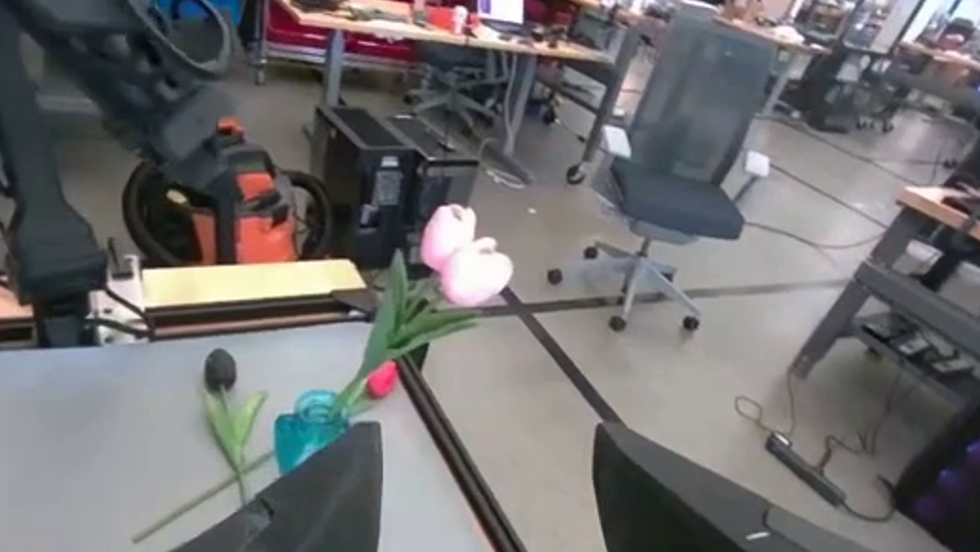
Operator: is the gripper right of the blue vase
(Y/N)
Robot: Y.
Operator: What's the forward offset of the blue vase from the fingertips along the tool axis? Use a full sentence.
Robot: The fingertips would draw even with the blue vase after a forward move of 37.2 cm.
